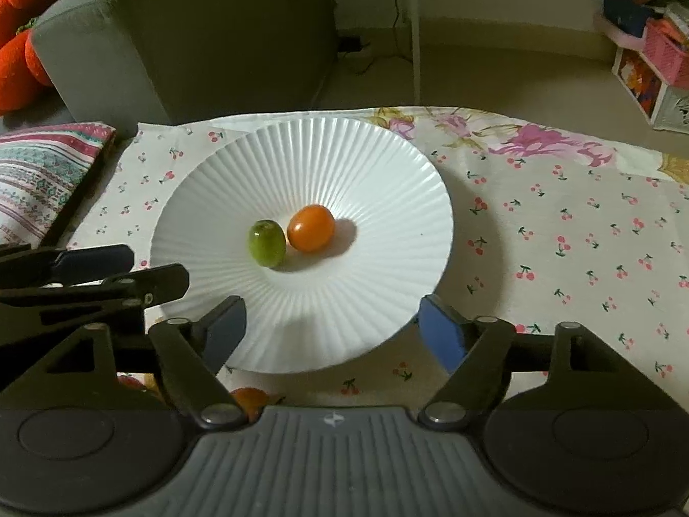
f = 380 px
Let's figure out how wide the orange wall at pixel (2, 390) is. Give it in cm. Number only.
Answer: No orange wall in view
